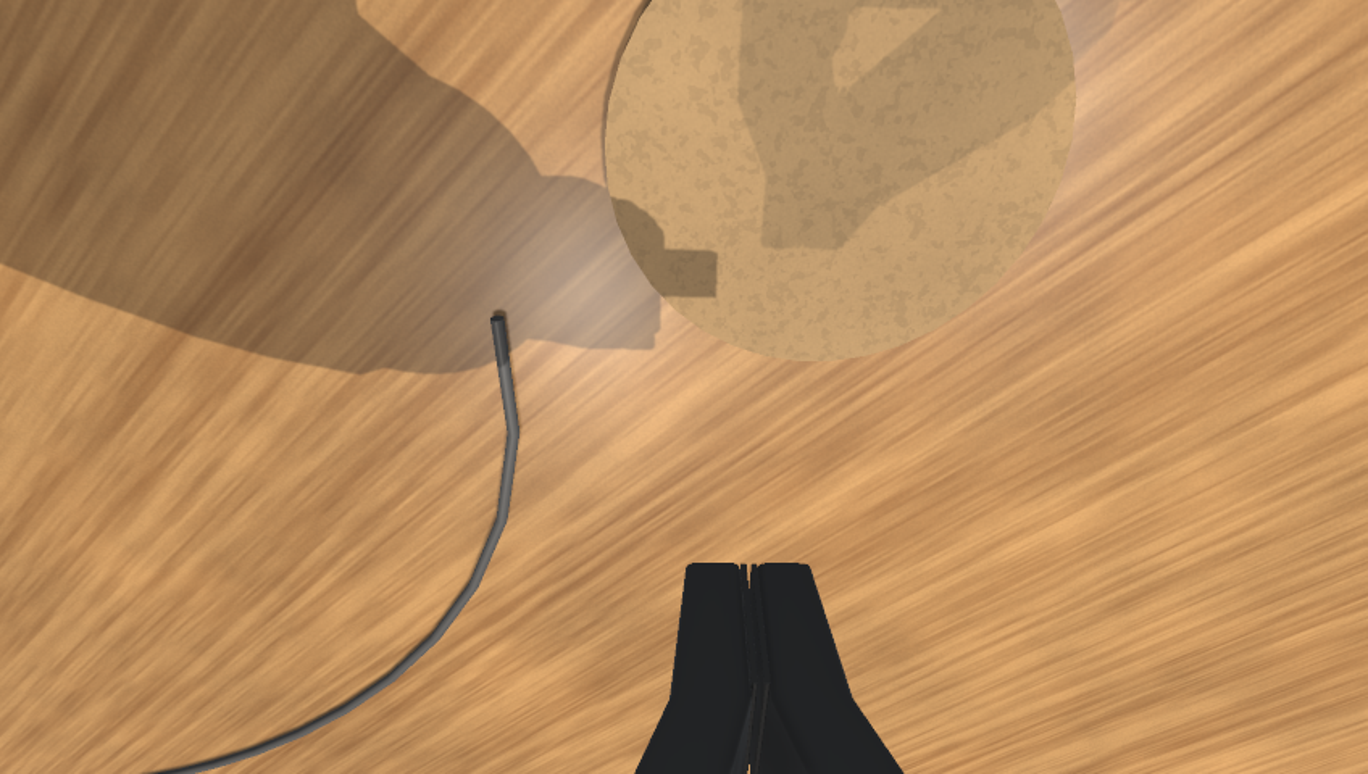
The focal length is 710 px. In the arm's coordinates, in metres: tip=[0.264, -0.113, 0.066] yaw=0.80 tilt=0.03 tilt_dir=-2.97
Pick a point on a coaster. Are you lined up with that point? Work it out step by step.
Coaster: pixel (836, 162)
Spot straight below the gripper: (727, 342)
Offset right in the picture ≈ 0.020 m
Offset up in the picture ≈ 0.045 m
Picture right, in the arm's axes = (cos(yaw), sin(yaw)) = (cos(0.80), sin(0.80)) = (0.697, 0.717)
Picture up, in the arm's axes = (-sin(yaw), cos(yaw)) = (-0.717, 0.697)
Move = offset right * picture right + offset up * picture up = 0.020 * (0.697, 0.717) + 0.045 * (-0.717, 0.697) = (-0.018, 0.046) m
Target = tip + move = (0.264, -0.113) + (-0.018, 0.046) = (0.246, -0.067) m
Distance to move = sqrt((-0.018)^2 + 0.046^2) = 0.049 m
Lined up (within 0.02 m)? 0.049 >= 0.02, so no
